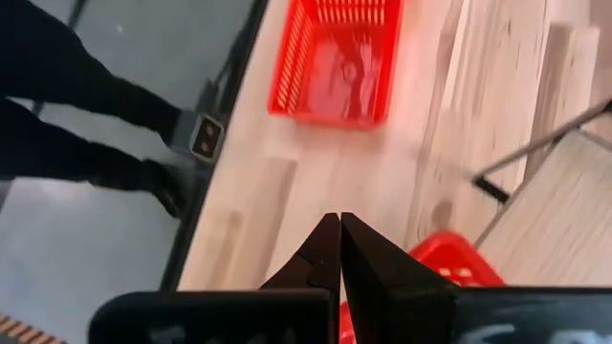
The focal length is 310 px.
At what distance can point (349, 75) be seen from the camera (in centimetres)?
34.9

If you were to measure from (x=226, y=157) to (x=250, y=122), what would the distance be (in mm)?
48

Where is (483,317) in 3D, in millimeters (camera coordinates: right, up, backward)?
(20, -17, -35)

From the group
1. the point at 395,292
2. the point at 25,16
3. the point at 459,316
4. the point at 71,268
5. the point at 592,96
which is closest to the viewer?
the point at 459,316

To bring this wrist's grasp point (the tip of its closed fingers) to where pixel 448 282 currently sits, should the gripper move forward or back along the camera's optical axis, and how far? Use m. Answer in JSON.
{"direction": "back", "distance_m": 0.048}

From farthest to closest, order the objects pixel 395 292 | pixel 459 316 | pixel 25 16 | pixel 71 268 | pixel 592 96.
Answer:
pixel 71 268 > pixel 25 16 > pixel 592 96 > pixel 395 292 > pixel 459 316

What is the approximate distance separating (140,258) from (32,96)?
30.43 inches

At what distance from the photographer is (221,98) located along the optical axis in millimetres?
363

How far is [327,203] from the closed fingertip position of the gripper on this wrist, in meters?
0.218

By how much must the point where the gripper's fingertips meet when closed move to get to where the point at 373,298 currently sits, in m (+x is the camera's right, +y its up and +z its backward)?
(0.003, -0.009, 0.042)

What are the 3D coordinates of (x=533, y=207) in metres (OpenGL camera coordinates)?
(0.114, -0.018, -0.159)

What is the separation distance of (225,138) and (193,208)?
89mm

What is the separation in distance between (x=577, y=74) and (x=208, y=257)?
42.2cm

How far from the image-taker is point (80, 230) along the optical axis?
1.320m

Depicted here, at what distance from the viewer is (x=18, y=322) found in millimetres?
1296

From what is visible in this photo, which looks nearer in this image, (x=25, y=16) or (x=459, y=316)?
(x=459, y=316)

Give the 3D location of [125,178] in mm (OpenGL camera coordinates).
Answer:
(-592, -18, -982)

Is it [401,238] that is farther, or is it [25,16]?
[25,16]

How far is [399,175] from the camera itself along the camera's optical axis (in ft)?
1.043

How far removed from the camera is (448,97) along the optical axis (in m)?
0.323

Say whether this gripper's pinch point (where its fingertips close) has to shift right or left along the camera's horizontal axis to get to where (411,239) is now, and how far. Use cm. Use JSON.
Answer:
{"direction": "right", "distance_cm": 8.7}

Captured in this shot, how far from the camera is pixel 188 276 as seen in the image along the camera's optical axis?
34.1 cm

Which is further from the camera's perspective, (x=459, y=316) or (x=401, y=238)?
(x=401, y=238)

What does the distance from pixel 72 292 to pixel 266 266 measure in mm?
1400

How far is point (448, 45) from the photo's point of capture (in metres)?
0.334

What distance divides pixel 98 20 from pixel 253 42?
1.512 meters

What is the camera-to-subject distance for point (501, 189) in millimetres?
297
